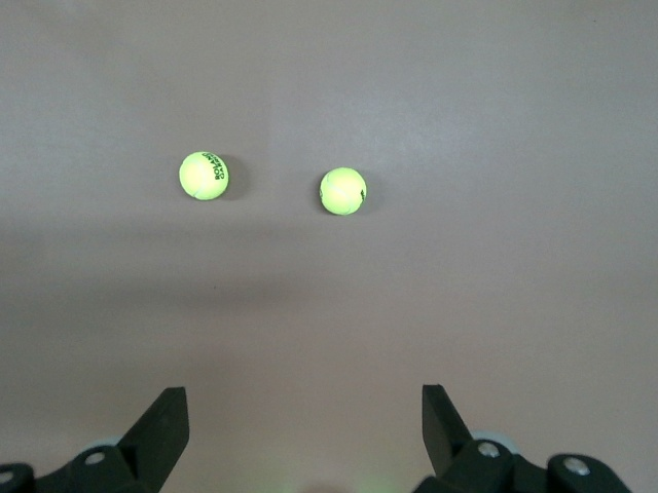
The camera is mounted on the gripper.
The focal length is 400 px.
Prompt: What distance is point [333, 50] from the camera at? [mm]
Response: 575 mm.

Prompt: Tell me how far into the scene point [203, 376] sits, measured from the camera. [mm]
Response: 666 mm.

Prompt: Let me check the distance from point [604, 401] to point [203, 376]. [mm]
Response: 694 mm.

